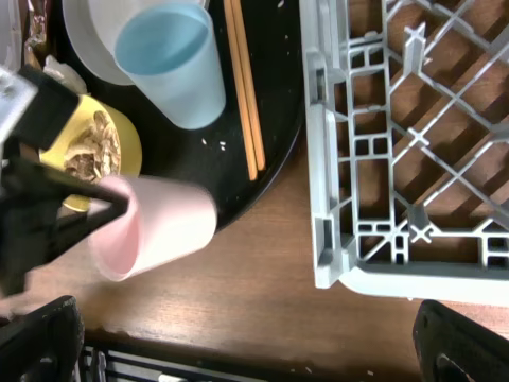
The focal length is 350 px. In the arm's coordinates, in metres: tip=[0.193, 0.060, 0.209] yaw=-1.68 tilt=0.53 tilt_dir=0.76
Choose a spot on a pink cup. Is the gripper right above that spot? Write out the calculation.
Pink cup: at (164, 228)
Going straight down, the gripper lands at: (330, 228)
Gap right in the image ≈ -0.126 m
Gap up in the image ≈ -0.013 m
Image right, in the arm's axes = (cos(yaw), sin(yaw)) = (cos(-1.68), sin(-1.68)) = (-0.109, -0.994)
Image up, in the arm's axes = (-sin(yaw), cos(yaw)) = (0.994, -0.109)
Move = gap right × image right + gap up × image up = -0.126 × (-0.109, -0.994) + (-0.013) × (0.994, -0.109) = (0.001, 0.127) m
New position = tip + move = (0.193, 0.060) + (0.001, 0.127) = (0.194, 0.187) m
Distance to move = √(0.001² + 0.127²) = 0.127 m
Lined up (within 0.02 m)? 0.127 ≥ 0.02, so no
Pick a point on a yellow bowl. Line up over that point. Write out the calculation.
Yellow bowl: at (129, 141)
Going straight down, the gripper lands at: (330, 228)
Gap right in the image ≈ -0.216 m
Gap up in the image ≈ 0.059 m
Image right, in the arm's axes = (cos(yaw), sin(yaw)) = (cos(-1.68), sin(-1.68)) = (-0.109, -0.994)
Image up, in the arm's axes = (-sin(yaw), cos(yaw)) = (0.994, -0.109)
Move = gap right × image right + gap up × image up = -0.216 × (-0.109, -0.994) + 0.059 × (0.994, -0.109) = (0.082, 0.208) m
New position = tip + move = (0.193, 0.060) + (0.082, 0.208) = (0.275, 0.268) m
Distance to move = √(0.082² + 0.208²) = 0.224 m
Lined up before the move (within 0.02 m)? 0.224 ≥ 0.02, so no
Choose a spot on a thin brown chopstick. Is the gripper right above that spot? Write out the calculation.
Thin brown chopstick: at (238, 69)
Going straight down, the gripper lands at: (330, 228)
Gap right in the image ≈ -0.101 m
Gap up in the image ≈ 0.123 m
Image right, in the arm's axes = (cos(yaw), sin(yaw)) = (cos(-1.68), sin(-1.68)) = (-0.109, -0.994)
Image up, in the arm's axes = (-sin(yaw), cos(yaw)) = (0.994, -0.109)
Move = gap right × image right + gap up × image up = -0.101 × (-0.109, -0.994) + 0.123 × (0.994, -0.109) = (0.133, 0.087) m
New position = tip + move = (0.193, 0.060) + (0.133, 0.087) = (0.326, 0.147) m
Distance to move = √(0.133² + 0.087²) = 0.159 m
Lined up (within 0.02 m)? 0.159 ≥ 0.02, so no
